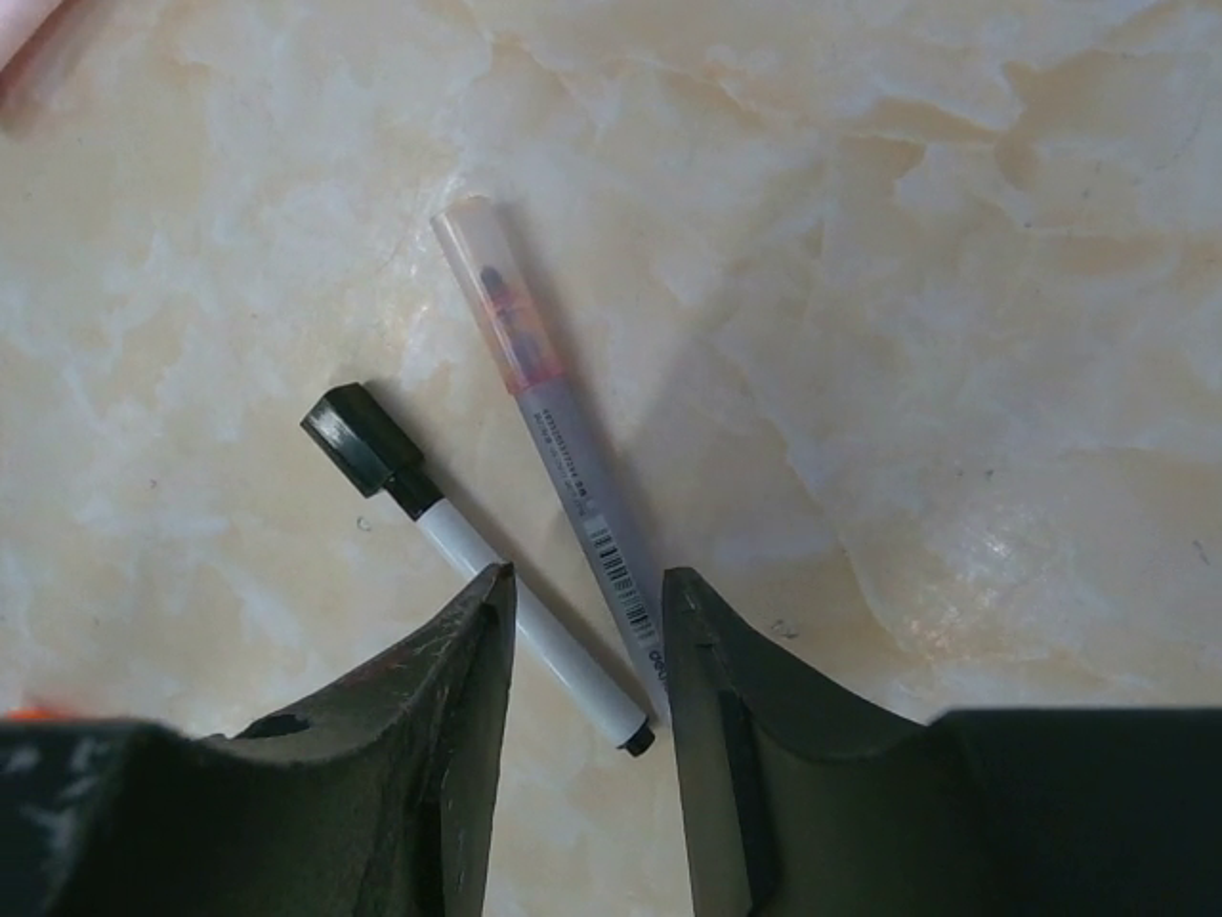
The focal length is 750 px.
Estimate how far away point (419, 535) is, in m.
0.177
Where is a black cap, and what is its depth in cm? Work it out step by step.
Position in the image: (350, 425)
Edges: (323, 396), (425, 509)
Apparent span = √((425 - 323)² + (509 - 396)²) = 152 px
Real span ≈ 3.3 cm
Distance from the camera = focal length · real span / apparent span = 750 · 3.3 / 152 = 16.3 cm
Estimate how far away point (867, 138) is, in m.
0.132
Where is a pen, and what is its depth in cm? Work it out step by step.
Position in the image: (468, 230)
Edges: (546, 468), (595, 446)
Apparent span = √((595 - 546)² + (468 - 446)²) = 54 px
Real span ≈ 1.1 cm
Distance from the camera = focal length · real span / apparent span = 750 · 1.1 / 54 = 15.3 cm
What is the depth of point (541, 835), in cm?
18.7
